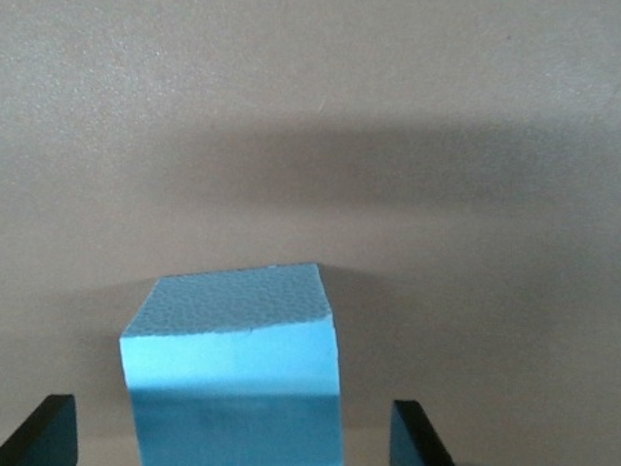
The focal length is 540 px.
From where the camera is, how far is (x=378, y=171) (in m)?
0.19

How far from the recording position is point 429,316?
0.676ft

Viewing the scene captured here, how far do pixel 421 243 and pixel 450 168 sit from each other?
1.13 inches

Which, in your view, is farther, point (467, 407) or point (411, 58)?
point (467, 407)

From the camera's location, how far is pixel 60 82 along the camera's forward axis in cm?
17.8

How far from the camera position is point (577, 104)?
0.20 m

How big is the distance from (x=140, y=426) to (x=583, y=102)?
0.594 ft

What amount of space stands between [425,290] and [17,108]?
0.16 metres

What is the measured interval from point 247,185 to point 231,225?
0.62 inches

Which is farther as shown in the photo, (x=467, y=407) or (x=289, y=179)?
(x=467, y=407)

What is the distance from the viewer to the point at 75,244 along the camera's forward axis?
7.43 inches

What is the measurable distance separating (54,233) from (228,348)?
0.10 m

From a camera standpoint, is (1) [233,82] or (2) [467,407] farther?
(2) [467,407]

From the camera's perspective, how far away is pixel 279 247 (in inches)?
7.72

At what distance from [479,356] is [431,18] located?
0.413 feet

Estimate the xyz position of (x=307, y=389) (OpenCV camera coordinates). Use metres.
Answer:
(-0.001, 0.040, 0.136)

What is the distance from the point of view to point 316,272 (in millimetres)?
185

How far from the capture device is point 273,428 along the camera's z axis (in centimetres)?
13.7

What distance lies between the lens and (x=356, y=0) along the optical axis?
0.18m

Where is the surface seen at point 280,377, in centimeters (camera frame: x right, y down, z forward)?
(-0.8, 3.6, 13.4)

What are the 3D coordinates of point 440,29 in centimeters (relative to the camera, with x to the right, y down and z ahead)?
(4.5, -7.0, 18.7)
